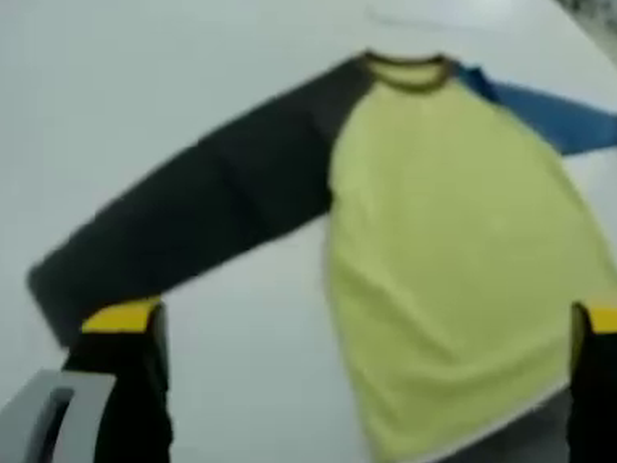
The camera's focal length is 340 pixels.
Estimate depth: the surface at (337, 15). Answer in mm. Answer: 448 mm.
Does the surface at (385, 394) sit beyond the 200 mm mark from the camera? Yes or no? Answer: yes
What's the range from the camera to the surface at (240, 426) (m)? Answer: That's 0.232 m.
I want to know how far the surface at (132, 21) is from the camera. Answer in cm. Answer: I'd estimate 39.8 cm.
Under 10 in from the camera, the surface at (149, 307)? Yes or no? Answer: yes
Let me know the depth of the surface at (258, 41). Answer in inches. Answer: That's 15.8 in.
